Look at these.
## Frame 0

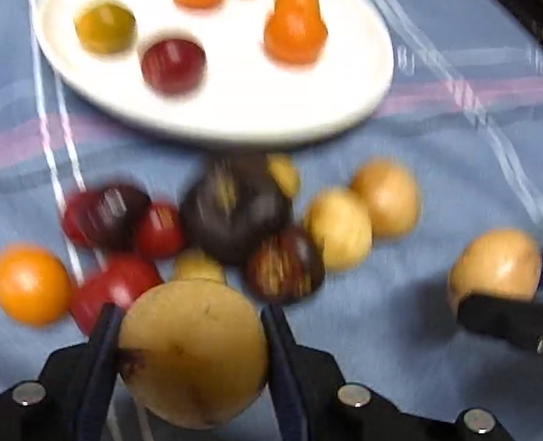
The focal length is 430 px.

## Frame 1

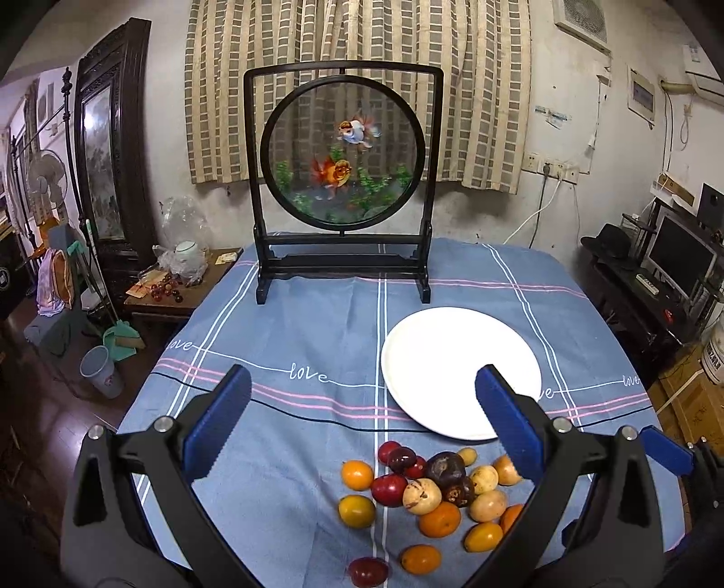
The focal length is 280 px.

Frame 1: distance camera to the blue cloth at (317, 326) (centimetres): 49
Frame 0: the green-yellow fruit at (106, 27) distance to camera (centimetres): 24
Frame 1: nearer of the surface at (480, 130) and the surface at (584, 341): surface at (584, 341)
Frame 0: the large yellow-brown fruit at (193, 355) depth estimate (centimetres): 10
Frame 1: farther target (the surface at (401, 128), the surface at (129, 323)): surface at (129, 323)
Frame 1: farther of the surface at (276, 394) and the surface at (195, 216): surface at (195, 216)
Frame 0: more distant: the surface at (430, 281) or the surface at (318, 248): surface at (430, 281)
